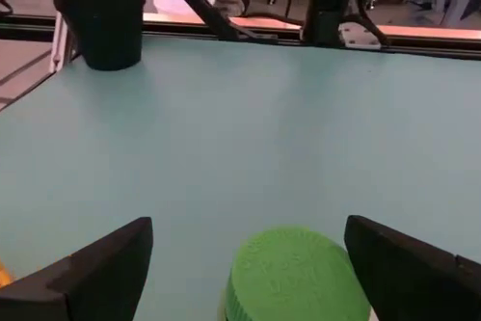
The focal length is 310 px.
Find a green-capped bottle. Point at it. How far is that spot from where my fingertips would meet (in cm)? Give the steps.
Where the fingertips would meet: at (248, 228), depth ≈ 10.9 cm
Green-capped bottle: at (296, 287), depth ≈ 9.4 cm
Forward = object depth - fingertip depth = 9.4 - 10.9 = -1.5 cm
Right of the fingertips ≈ 1.3 cm
Down from the fingertips ≈ 1.5 cm
Total distance = √(forward² + right² + down²) = √((-1.5)² + 1.3² + 1.5²) = 2.5 cm
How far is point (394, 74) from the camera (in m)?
0.405
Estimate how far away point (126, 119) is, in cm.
34.0
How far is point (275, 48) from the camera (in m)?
0.469
